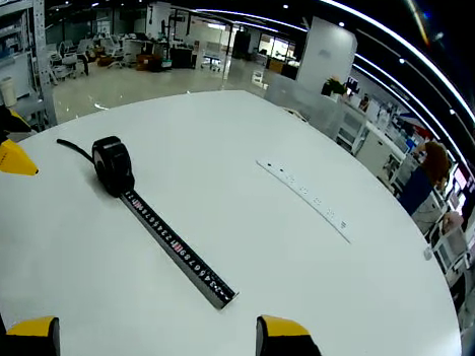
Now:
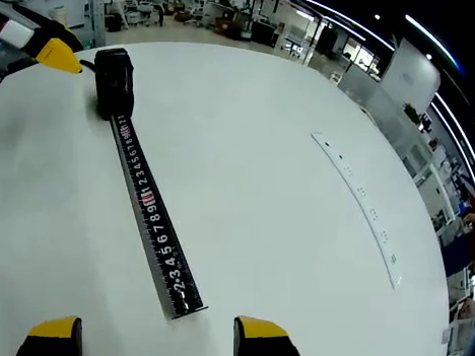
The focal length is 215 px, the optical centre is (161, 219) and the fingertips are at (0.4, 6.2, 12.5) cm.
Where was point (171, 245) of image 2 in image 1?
[203, 269]
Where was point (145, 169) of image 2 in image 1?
[167, 229]
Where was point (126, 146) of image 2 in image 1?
[144, 215]
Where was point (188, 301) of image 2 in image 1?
[226, 295]
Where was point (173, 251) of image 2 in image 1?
[206, 272]
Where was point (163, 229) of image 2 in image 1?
[195, 262]
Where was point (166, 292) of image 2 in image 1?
[213, 295]
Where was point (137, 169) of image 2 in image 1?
[161, 230]
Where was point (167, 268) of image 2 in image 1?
[207, 282]
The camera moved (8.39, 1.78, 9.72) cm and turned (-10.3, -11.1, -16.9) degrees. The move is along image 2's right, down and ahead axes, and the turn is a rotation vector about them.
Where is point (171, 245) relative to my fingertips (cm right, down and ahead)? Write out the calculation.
Match in image 1: (203, 269)
Lens distortion: small
Corrected for the turn = (203, 269) rotated by (10.3, 11.1, 16.9) degrees = (235, 248)
Shift in x = 235 − 171 = 64 px
Pixels from centre = 235 − 161 = 74 px
Depth = (focal length × move right − pixels from centre × move ahead) ÷ shift = (215 × 8.39 − 74 × 9.72) ÷ 64 = (1803.85 − 719.28) ÷ 64 = 1084.57 ÷ 64 = 16.9 cm
Right of the camera = (x − centre x) × depth ÷ focal length = (171 − 161) × 16.9 ÷ 215 = 0.8 cm
Down from the camera = (y − centre y) × depth ÷ focal length = (245 − 219) × 16.9 ÷ 215 = 2.0 cm
Offset = (right, down, depth) − fingertips = (0.8, 2.0, 16.9) − (0.4, 6.2, 12.5) = (0.4, -4.2, 4.4) cm
Between the fingers? no
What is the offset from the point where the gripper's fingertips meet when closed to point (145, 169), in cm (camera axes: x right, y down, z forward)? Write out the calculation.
Match in image 1: (167, 229)
Lens distortion: small
Corrected for the turn = (167, 229) rotated by (10.3, 11.1, 16.9) degrees = (212, 198)
Shift in x = 212 − 145 = 67 px
Pixels from centre = 212 − 161 = 51 px
Depth = (focal length × move right − pixels from centre × move ahead) ÷ shift = (215 × 8.39 − 51 × 9.72) ÷ 67 = (1803.85 − 495.72) ÷ 67 = 1308.13 ÷ 67 = 19.5 cm
Right of the camera = (x − centre x) × depth ÷ focal length = (145 − 161) × 19.5 ÷ 215 = -1.5 cm
Down from the camera = (y − centre y) × depth ÷ focal length = (169 − 219) × 19.5 ÷ 215 = -4.5 cm
Offset = (right, down, depth) − fingertips = (-1.5, -4.5, 19.5) − (0.4, 6.2, 12.5) = (-1.9, -10.7, 7.0) cm
Between the fingers? no
